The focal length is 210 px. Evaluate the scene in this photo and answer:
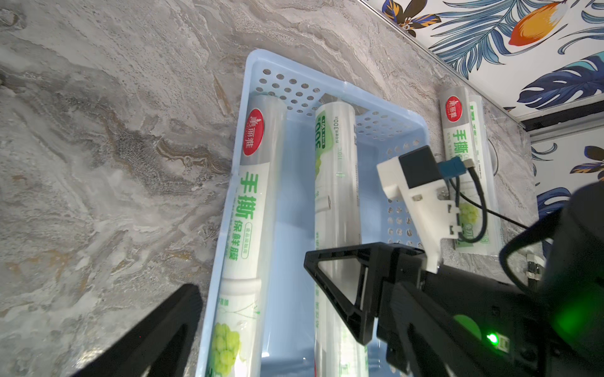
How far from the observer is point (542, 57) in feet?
1.58

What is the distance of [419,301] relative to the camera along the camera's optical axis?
79 mm

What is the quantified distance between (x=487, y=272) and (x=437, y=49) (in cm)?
48.5

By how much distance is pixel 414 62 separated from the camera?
0.45m

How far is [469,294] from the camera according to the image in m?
0.14

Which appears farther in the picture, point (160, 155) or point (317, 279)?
point (160, 155)

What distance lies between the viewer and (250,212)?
20.4 cm

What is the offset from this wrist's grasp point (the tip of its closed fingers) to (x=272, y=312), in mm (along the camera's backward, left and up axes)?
(-147, 29, -95)

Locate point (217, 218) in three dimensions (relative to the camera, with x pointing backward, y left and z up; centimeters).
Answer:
(-23.8, 8.9, -4.4)

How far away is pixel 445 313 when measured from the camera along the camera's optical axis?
7.3 cm

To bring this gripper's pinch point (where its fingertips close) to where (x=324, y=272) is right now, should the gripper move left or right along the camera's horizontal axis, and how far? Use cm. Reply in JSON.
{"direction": "right", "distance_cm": 2.6}

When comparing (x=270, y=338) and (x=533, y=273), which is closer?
(x=270, y=338)

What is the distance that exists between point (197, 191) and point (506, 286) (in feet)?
0.87

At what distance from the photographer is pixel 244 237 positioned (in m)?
0.20

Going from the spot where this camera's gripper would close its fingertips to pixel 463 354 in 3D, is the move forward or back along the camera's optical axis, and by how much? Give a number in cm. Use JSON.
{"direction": "back", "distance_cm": 3.7}

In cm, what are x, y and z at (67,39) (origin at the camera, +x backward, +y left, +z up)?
(-21.0, 22.9, 12.9)

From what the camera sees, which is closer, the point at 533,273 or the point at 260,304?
the point at 260,304

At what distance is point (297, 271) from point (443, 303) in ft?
0.52

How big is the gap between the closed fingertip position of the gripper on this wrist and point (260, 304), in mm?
123

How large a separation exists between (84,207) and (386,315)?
27.1 cm

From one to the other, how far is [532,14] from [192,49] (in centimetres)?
63.0

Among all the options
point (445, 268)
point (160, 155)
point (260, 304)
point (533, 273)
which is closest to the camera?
point (445, 268)

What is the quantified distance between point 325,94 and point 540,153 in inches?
30.97

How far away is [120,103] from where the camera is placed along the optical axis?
21.9cm

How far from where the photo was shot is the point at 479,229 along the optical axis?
0.36 m

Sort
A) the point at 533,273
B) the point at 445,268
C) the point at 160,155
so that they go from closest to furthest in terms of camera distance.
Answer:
the point at 445,268, the point at 160,155, the point at 533,273

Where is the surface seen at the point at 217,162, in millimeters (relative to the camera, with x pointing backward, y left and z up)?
(-248, 94, 17)
